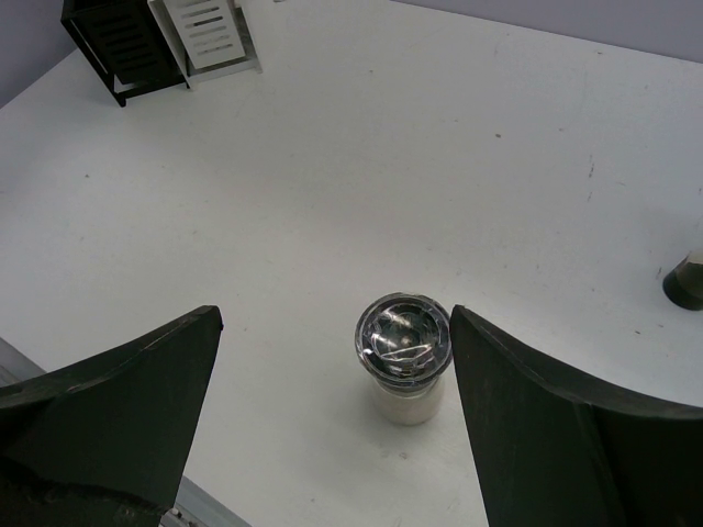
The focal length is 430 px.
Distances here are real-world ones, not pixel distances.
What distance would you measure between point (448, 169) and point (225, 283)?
282mm

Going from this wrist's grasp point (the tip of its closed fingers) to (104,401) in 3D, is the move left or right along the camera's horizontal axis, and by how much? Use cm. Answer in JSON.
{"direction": "left", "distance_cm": 4.1}

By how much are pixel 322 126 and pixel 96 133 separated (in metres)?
0.330

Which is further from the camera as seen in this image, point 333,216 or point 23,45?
point 23,45

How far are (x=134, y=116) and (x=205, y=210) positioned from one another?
229 millimetres

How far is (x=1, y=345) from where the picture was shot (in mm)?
453

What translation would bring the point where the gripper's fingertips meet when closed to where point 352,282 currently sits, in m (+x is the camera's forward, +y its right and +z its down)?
(0.291, 0.007, -0.004)

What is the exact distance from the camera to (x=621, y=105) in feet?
1.694

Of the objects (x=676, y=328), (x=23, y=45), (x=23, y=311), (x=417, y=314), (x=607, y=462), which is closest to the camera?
(x=607, y=462)

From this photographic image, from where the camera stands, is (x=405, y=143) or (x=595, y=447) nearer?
(x=595, y=447)

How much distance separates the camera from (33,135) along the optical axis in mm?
622

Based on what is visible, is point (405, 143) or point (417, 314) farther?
point (405, 143)

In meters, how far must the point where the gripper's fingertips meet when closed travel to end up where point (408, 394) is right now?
0.156

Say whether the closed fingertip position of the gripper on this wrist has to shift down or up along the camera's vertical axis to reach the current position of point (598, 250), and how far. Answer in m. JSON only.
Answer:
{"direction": "up", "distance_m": 0.036}

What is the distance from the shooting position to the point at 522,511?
3.54 inches

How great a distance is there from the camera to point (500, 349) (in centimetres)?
10.4

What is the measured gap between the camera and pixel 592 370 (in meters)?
0.370

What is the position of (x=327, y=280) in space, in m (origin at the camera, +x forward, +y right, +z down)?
(0.444, -0.024, 0.011)

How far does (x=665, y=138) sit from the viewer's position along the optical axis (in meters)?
0.484

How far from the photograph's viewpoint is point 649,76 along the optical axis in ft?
1.757

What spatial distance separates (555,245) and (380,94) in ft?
0.996

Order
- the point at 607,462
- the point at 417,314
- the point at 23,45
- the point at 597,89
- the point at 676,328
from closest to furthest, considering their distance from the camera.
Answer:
the point at 607,462 < the point at 417,314 < the point at 676,328 < the point at 597,89 < the point at 23,45

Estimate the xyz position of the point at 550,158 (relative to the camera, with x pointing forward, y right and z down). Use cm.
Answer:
(48.9, 22.8, -12.8)

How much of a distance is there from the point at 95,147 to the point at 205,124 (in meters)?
0.160

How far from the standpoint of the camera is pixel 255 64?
63.1 centimetres

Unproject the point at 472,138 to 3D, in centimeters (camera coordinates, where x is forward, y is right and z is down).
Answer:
(51.7, 14.6, -15.9)

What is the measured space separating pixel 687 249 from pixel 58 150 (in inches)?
30.56
